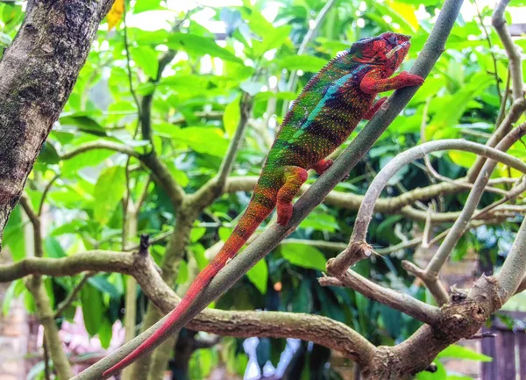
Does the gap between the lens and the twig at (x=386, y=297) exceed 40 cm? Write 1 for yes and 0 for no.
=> 1
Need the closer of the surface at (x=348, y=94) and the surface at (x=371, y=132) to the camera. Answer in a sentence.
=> Checking the surface at (x=348, y=94) against the surface at (x=371, y=132), the one with less depth is the surface at (x=371, y=132).
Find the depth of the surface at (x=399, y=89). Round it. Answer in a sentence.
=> Measured from the camera, the surface at (x=399, y=89) is 72 cm away.
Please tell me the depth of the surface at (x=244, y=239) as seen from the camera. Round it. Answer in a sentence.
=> The range from the camera to the surface at (x=244, y=239) is 76 cm.
